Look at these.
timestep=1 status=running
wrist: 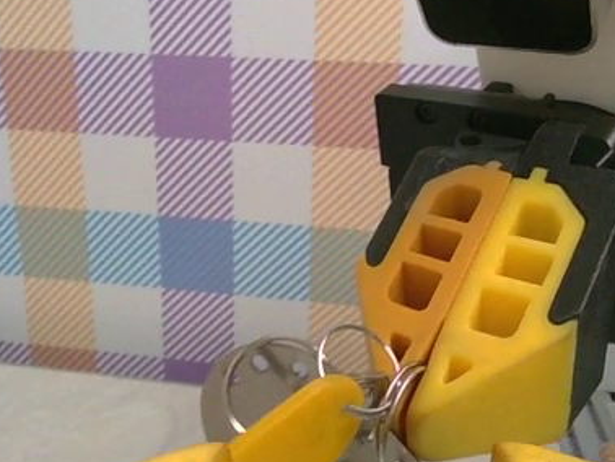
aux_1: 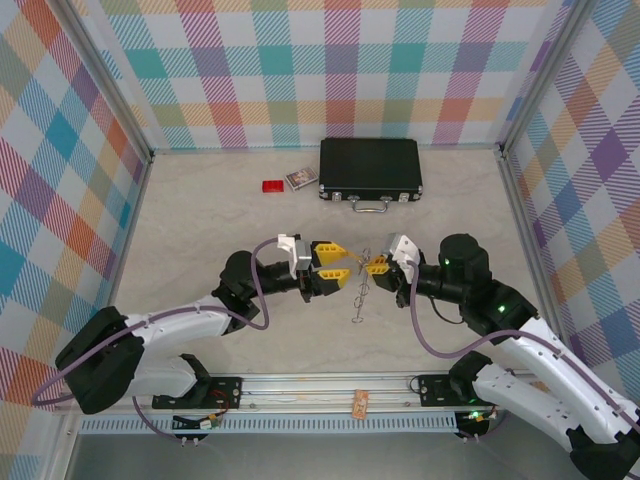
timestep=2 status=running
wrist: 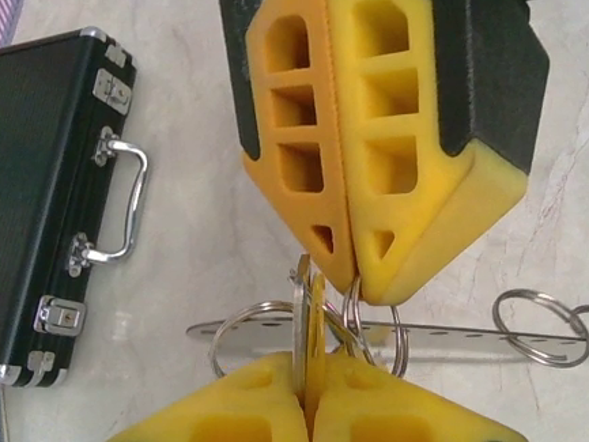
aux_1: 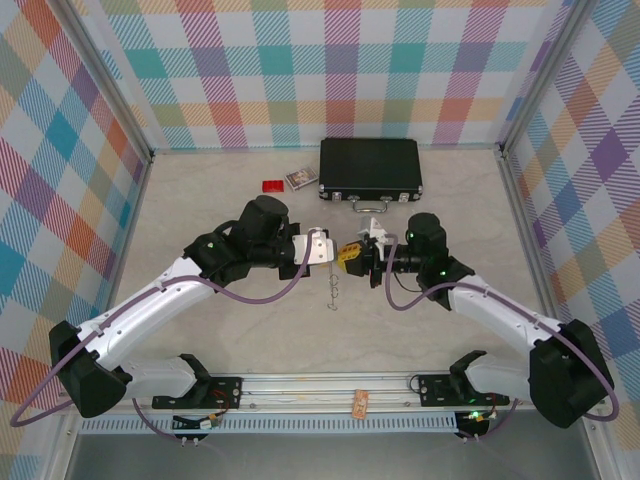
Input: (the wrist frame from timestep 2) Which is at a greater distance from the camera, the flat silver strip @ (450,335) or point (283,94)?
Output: flat silver strip @ (450,335)
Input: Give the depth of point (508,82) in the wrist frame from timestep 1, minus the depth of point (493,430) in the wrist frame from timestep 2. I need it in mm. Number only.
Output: 112
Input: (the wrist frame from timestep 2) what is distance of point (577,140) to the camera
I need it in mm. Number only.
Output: 320
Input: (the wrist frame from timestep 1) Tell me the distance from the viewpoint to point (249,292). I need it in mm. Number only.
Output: 739
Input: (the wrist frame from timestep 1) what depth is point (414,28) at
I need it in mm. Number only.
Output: 630
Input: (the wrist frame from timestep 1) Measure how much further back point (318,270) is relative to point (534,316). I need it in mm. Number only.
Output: 592
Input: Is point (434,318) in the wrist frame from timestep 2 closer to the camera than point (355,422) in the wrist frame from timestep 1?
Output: No.
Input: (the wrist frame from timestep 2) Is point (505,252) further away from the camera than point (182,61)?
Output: No.
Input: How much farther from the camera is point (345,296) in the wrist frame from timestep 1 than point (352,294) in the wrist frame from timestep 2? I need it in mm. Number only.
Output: 613
